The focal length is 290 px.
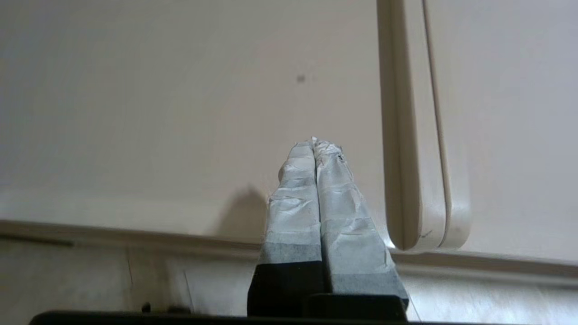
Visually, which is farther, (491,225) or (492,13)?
(492,13)

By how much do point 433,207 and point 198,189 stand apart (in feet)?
0.499

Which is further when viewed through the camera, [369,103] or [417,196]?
[369,103]

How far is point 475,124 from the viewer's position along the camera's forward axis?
0.215 metres

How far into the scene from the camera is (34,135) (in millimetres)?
212

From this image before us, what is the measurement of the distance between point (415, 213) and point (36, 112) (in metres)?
0.281

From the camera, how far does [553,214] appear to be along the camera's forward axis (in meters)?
0.193

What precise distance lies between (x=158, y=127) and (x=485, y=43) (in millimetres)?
270

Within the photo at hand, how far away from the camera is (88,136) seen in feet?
0.695

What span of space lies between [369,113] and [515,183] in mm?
112

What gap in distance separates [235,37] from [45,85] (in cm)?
15.4

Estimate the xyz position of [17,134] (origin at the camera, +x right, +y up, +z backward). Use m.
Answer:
(-0.201, 0.022, -0.212)

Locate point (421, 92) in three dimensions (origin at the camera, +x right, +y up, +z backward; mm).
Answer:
(89, 48, -196)

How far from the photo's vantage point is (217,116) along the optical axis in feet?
0.717

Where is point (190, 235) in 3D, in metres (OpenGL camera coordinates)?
(-0.067, -0.048, -0.194)

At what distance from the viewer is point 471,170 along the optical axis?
204 millimetres

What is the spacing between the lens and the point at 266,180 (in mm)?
205

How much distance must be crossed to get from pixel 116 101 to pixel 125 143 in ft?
0.121

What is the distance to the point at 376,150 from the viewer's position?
0.213 metres

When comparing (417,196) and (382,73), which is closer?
(417,196)

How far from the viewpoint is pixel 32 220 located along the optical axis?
0.634 ft
